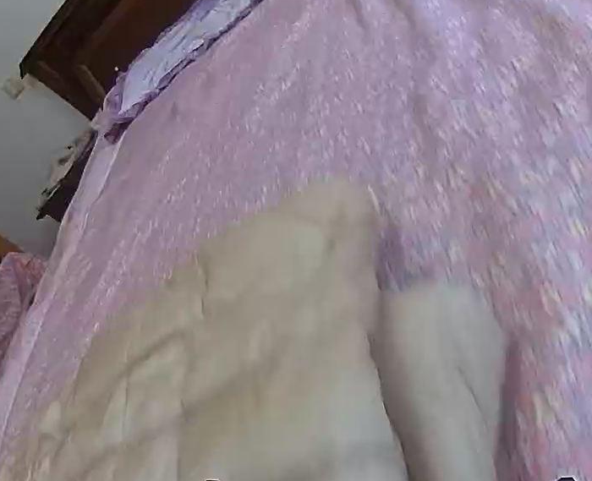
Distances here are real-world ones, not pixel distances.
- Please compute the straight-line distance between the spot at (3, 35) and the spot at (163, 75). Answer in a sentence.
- Measured in 3D, the distance from the spot at (3, 35) to the spot at (163, 75) is 1.0 metres.
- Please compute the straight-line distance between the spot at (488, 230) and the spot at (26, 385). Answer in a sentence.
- Measured in 3D, the distance from the spot at (488, 230) to the spot at (26, 385) is 0.7 metres.
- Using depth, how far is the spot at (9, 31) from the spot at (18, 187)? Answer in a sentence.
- The distance of the spot at (9, 31) from the spot at (18, 187) is about 0.8 metres.
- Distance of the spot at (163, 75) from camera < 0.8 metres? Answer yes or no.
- No
